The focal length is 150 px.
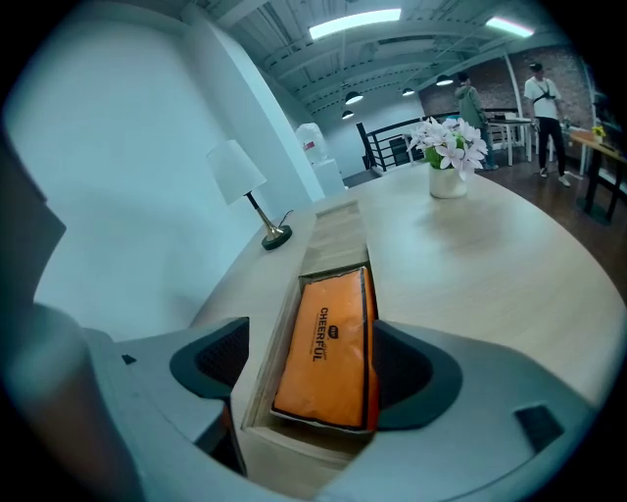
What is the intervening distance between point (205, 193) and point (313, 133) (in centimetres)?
135.2

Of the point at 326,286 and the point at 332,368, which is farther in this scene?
the point at 326,286

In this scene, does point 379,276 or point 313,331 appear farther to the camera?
point 379,276

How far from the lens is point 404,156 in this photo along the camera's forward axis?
329.2 centimetres

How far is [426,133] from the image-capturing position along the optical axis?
24.6cm

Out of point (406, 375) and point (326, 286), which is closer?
point (406, 375)

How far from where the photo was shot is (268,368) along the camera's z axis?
0.399 ft

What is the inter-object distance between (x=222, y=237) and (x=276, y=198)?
584 mm

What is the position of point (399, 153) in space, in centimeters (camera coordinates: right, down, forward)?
(224.5, -249.3, 314.2)

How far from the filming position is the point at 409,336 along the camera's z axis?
0.053m

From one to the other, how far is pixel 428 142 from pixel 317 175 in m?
1.434

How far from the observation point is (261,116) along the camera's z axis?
74.6cm

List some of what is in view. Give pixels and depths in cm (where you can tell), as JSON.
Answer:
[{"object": "pack", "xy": [328, 348], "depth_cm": 11.5}, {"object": "container wall", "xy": [265, 391]}]

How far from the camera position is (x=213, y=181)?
61.7 cm

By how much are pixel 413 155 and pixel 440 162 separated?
3.641m

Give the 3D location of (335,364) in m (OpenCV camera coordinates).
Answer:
(0.018, 0.094, 0.102)

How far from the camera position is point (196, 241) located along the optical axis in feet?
1.647

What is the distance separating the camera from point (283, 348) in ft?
0.468
